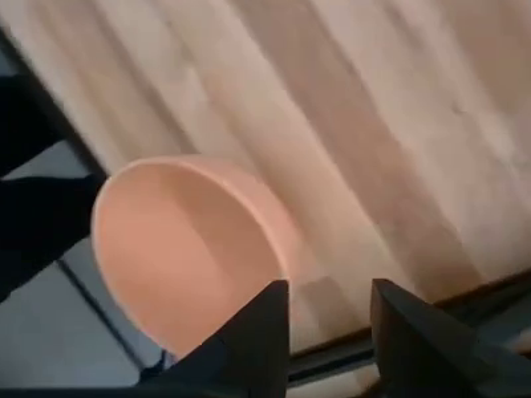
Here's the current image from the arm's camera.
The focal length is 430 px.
Moving forward 110mm along where it's aimed, does the hand stay short of the salmon-pink bowl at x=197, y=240?
A) No
B) Yes
B) Yes
From the wrist camera, does the salmon-pink bowl show up left or right of the gripper?
A) right
B) left
B) left
